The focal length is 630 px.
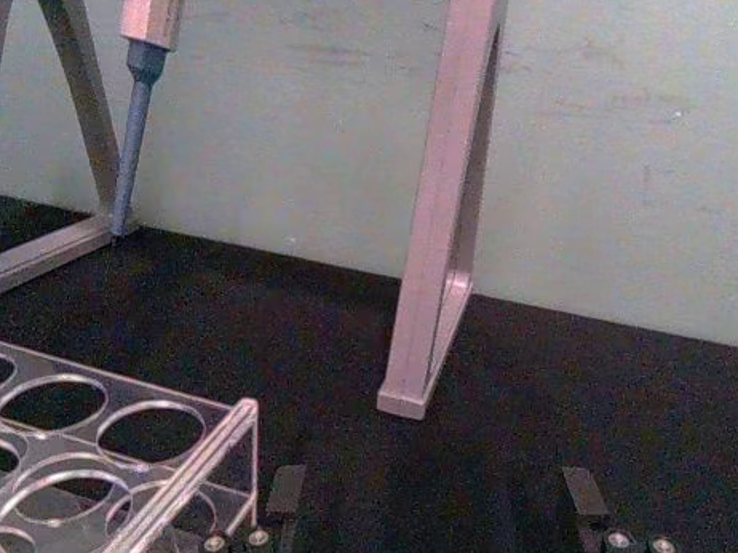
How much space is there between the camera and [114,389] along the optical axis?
0.684 feet

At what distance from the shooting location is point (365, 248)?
1.635 ft

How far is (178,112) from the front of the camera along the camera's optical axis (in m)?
0.500

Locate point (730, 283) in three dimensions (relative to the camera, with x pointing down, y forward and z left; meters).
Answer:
(0.005, 0.427, -0.255)

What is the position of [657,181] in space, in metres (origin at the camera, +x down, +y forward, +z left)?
(-0.065, 0.418, -0.196)

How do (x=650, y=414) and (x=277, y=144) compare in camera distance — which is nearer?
(x=650, y=414)

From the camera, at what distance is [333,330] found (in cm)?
40.5

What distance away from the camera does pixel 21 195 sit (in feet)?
1.877

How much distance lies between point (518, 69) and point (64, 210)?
39.8cm

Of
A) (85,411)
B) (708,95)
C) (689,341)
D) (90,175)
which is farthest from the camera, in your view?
(90,175)

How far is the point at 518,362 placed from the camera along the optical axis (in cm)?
39.0

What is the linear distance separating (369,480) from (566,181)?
0.849ft

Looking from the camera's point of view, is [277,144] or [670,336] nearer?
[670,336]

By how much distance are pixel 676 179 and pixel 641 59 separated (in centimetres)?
8.3

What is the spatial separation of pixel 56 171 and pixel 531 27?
0.410 metres

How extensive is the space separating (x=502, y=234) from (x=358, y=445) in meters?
0.217

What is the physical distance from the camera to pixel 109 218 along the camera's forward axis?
0.508 m

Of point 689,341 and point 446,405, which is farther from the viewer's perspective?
point 689,341

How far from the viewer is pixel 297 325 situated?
407 mm

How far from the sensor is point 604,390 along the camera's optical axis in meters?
0.368

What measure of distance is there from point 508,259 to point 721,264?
147mm

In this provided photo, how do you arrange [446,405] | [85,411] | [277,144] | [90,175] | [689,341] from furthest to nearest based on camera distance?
[90,175] > [277,144] > [689,341] > [446,405] > [85,411]

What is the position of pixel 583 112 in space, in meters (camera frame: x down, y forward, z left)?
(-0.110, 0.415, -0.144)
